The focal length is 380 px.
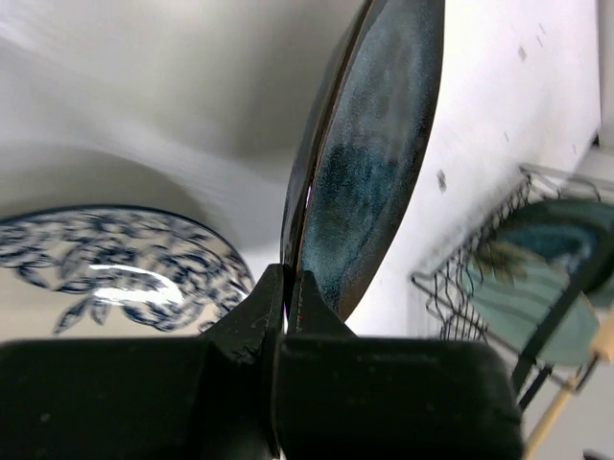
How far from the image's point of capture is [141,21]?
161 millimetres

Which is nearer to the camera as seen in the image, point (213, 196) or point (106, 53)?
point (106, 53)

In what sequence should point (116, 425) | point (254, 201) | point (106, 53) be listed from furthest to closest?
point (254, 201) > point (106, 53) > point (116, 425)

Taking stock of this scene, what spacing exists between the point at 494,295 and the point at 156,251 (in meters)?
0.481

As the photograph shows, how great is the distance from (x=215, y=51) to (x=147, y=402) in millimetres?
192

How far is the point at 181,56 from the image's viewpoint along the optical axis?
178mm

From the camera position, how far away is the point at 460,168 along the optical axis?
1.419 feet

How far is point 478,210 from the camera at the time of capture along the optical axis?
1.730ft

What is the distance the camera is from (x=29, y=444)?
28 millimetres

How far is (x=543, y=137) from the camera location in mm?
583

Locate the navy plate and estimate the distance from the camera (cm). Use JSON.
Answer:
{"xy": [370, 163], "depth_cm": 19.9}

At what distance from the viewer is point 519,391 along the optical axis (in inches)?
15.75

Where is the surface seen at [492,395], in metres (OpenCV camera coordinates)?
(0.015, 0.013, 0.031)

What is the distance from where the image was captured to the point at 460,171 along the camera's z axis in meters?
0.434

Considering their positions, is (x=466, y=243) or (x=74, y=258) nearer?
(x=74, y=258)

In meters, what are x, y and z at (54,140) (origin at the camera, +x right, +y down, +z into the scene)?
(-0.107, -0.039, 0.158)

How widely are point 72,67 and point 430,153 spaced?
309mm

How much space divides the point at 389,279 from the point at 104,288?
0.311m
